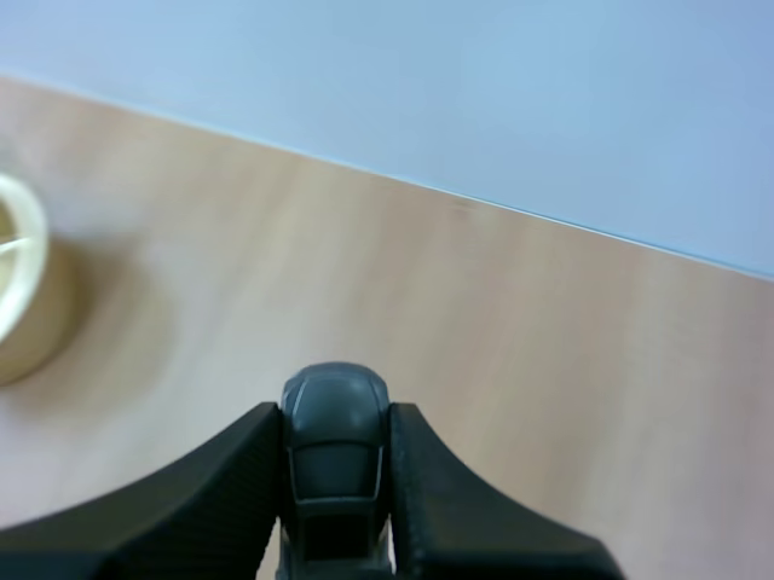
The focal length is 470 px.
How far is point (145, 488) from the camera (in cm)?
7.2
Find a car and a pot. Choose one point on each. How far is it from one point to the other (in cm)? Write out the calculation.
Car: at (335, 450), depth ~ 10.7 cm
Pot: at (22, 290), depth ~ 30.2 cm
Difference across the image ~ 23.1 cm
Depth difference = 30.2 - 10.7 = 19.5 cm
Total distance = sqrt(difference across the image**2 + depth difference**2) = sqrt(23.1**2 + 19.5**2) = 30.2 cm
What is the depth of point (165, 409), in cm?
33.0
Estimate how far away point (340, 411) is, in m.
0.110
